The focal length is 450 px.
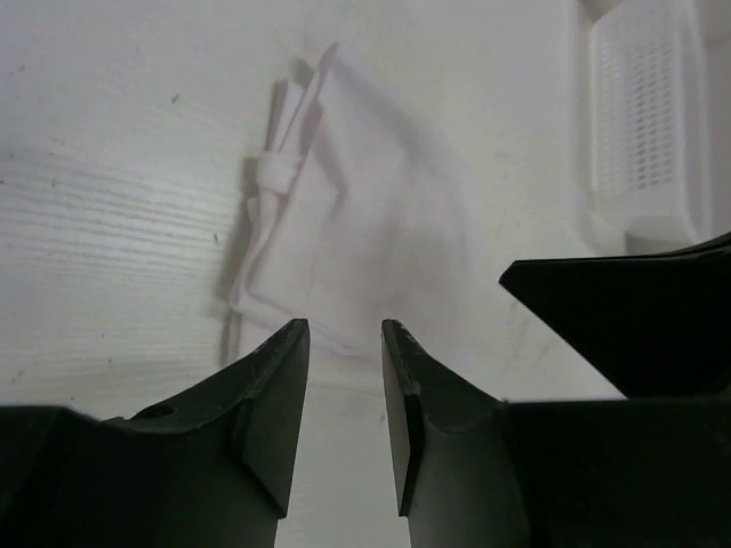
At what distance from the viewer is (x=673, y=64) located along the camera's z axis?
513mm

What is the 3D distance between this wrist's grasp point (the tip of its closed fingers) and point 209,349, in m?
0.085

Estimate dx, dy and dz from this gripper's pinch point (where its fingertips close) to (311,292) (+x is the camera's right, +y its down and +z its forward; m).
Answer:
(-0.019, -0.010, 0.082)

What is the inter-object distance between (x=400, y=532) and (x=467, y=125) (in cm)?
31.3

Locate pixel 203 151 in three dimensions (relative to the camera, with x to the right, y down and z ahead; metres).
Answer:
(-0.071, -0.060, 0.205)

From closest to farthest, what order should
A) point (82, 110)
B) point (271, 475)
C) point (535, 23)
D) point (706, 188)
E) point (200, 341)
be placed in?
point (271, 475)
point (82, 110)
point (200, 341)
point (535, 23)
point (706, 188)

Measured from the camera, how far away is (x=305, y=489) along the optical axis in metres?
0.239

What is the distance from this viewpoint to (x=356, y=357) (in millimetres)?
266

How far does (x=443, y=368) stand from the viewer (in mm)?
98

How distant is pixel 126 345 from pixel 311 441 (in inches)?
4.43

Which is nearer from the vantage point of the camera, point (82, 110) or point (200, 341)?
point (82, 110)

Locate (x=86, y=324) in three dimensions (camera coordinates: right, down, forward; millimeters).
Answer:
(-104, 17, 169)

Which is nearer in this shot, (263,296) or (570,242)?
(263,296)

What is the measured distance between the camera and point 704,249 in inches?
7.38

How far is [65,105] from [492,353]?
1.118 ft

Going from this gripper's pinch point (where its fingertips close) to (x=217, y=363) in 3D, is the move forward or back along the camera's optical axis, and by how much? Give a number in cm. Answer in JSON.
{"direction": "forward", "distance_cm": 5.7}

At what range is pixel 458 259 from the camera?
0.343m

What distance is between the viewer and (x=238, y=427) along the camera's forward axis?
0.075 m

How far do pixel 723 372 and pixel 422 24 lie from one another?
29.4cm

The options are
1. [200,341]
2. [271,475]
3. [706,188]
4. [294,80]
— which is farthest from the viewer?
[706,188]

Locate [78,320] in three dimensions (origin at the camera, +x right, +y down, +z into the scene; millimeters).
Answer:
(-106, 15, 168)

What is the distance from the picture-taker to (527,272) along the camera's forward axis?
20.6 cm

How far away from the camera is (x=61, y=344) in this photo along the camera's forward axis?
0.163 m

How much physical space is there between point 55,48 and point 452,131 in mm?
269

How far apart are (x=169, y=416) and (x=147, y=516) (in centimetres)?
2.1

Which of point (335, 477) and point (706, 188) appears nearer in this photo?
point (335, 477)

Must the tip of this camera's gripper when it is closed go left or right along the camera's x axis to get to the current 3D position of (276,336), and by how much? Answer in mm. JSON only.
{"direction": "left", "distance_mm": 18}
